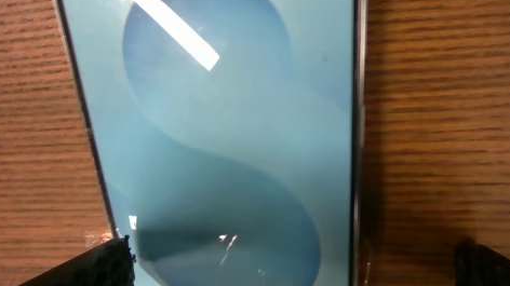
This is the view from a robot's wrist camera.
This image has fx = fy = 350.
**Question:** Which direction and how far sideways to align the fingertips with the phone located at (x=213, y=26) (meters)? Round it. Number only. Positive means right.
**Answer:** -0.02

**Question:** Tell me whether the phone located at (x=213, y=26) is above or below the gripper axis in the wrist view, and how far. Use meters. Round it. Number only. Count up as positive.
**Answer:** 0.06

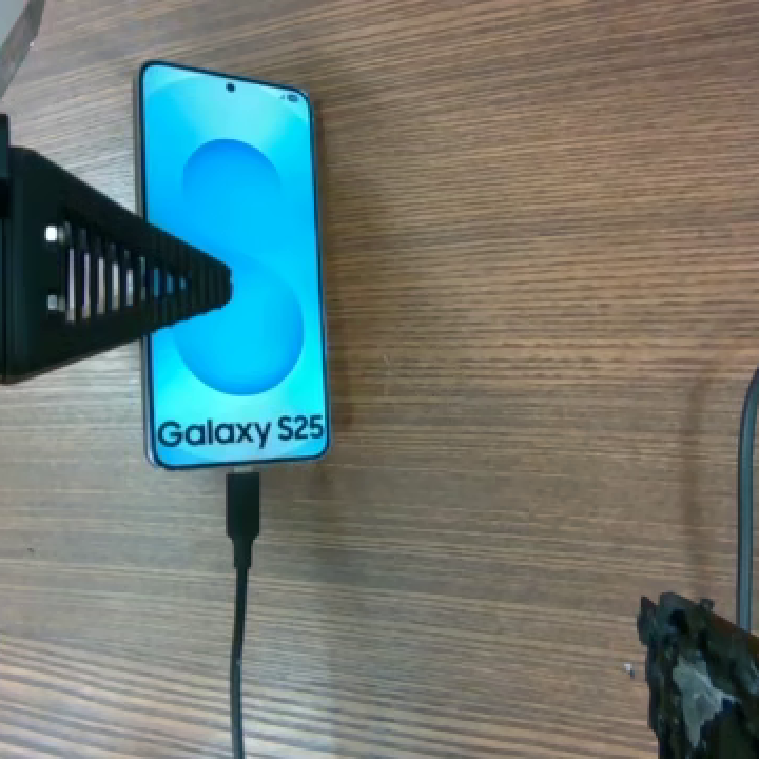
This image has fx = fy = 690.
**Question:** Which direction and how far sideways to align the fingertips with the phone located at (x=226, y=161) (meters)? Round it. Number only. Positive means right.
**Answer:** -0.04

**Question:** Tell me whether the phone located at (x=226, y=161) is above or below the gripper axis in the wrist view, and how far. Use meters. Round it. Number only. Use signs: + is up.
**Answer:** 0.04

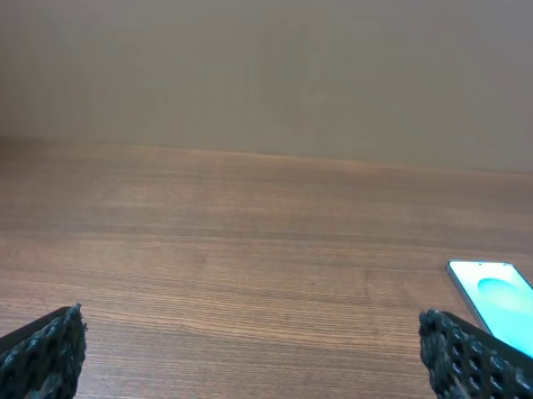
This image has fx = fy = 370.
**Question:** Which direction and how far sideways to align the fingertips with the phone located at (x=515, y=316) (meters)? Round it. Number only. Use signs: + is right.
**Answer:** 0.23

